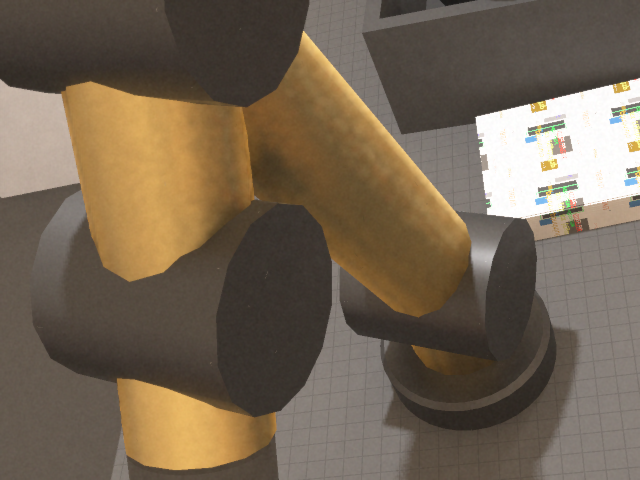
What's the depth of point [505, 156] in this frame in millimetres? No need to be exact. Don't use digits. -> Eight hundred thirty-eight millimetres
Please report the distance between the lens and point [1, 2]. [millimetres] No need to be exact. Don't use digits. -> Three hundred seventy-six millimetres
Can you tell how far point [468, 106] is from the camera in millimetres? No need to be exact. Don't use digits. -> Nine hundred millimetres
